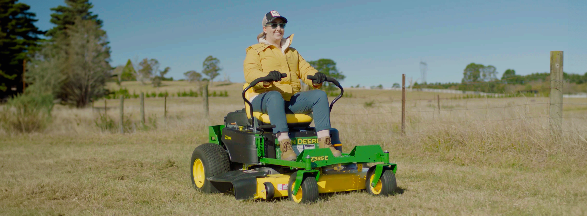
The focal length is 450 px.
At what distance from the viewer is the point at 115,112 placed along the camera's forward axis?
80.9 feet

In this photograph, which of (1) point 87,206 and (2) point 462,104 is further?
(2) point 462,104

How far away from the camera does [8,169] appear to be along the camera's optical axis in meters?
7.16

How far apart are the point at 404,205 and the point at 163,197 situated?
248 centimetres

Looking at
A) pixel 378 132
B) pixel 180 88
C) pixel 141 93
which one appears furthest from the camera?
pixel 180 88

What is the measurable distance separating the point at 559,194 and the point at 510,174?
54.8 inches

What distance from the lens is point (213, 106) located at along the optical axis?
15.7 metres

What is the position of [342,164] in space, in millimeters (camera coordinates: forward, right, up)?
(4727, 507, -587)

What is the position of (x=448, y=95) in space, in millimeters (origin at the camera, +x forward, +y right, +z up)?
(23016, 7844, 649)

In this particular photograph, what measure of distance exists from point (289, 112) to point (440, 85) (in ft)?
20.7

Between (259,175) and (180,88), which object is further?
(180,88)

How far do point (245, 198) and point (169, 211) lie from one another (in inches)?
27.7

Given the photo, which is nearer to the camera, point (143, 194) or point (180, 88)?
point (143, 194)

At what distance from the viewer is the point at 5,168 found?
7254mm

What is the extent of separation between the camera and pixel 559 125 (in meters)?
6.66

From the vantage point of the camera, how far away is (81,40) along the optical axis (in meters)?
35.7

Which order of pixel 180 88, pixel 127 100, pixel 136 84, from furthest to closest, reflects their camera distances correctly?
pixel 136 84 > pixel 180 88 > pixel 127 100

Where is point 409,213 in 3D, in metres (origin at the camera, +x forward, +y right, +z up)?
(3.69, 0.94, -0.86)

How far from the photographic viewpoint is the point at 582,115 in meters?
7.50

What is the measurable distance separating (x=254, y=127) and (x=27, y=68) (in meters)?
35.9

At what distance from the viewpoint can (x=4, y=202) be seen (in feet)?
15.4

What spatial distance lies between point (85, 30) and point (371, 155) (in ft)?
123

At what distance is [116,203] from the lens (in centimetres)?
454
